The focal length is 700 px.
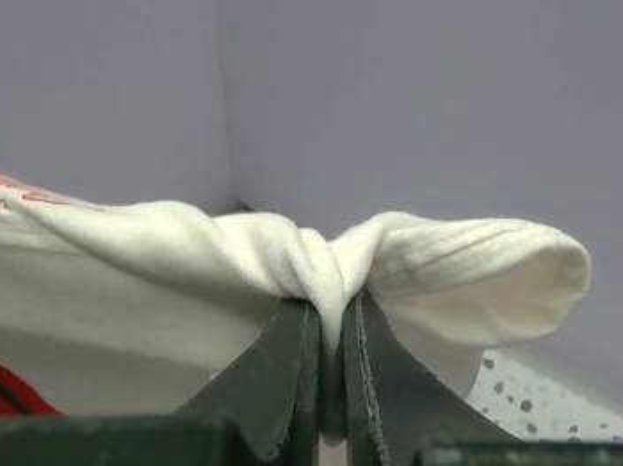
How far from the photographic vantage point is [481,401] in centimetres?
86.3

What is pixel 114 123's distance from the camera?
3.259 ft

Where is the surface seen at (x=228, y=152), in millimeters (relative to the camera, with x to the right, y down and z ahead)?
(-139, -137, 1188)

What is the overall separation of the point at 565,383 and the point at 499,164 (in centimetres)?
29.3

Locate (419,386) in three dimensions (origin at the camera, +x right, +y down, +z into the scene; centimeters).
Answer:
(1.3, 1.9, 8.7)

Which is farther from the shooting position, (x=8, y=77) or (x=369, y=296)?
(x=8, y=77)

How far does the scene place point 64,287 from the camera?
6.39 inches

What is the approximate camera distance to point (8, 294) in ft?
0.554

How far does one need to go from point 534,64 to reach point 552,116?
0.196 ft

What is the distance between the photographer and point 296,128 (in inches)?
40.89

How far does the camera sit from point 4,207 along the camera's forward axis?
165 mm

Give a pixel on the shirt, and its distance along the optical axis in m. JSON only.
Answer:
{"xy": [344, 262], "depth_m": 0.137}

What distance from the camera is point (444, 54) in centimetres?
79.6

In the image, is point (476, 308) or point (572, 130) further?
point (572, 130)

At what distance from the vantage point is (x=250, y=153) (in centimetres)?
115.1

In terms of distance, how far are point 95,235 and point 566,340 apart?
32.71 inches

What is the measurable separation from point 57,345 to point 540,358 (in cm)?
83.3

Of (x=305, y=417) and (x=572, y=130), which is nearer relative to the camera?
(x=305, y=417)
